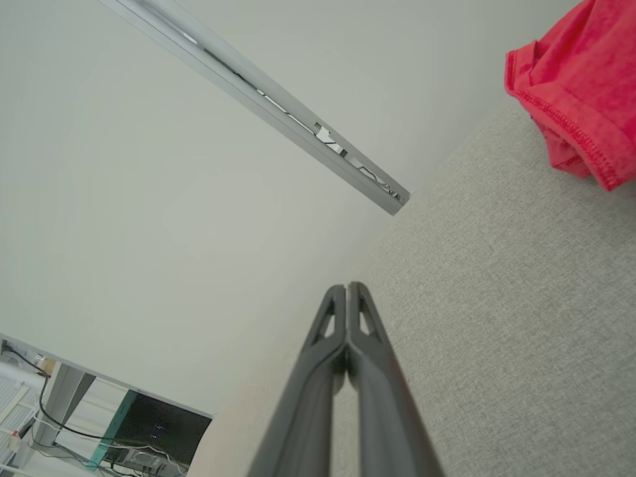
pixel (630, 148) camera depth	14.0 centimetres.
pixel (87, 219) range from camera	82.2 centimetres.
estimated depth of pixel (241, 61)	65.7 centimetres.
nearest pick (pixel (369, 365), pixel (251, 69))	Pixel (369, 365).
